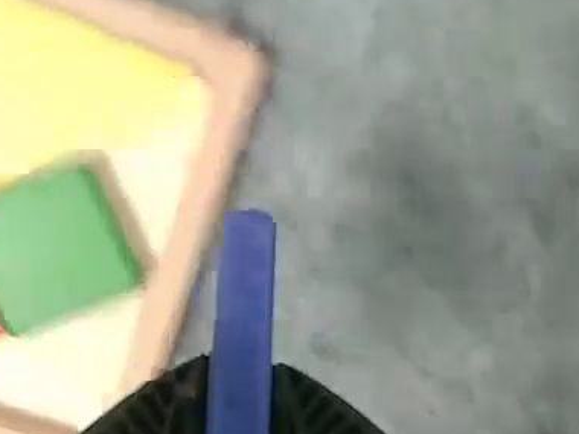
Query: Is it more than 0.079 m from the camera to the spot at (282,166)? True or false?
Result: True.
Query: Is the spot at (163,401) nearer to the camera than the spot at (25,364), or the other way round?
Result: The spot at (163,401).
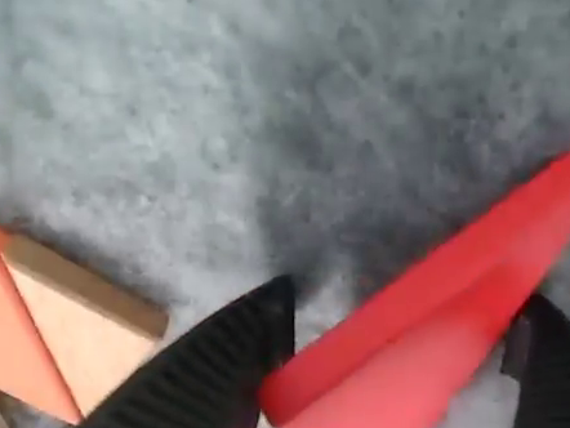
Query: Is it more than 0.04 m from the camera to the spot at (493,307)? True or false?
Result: True.
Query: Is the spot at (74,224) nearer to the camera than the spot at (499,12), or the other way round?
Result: The spot at (499,12).
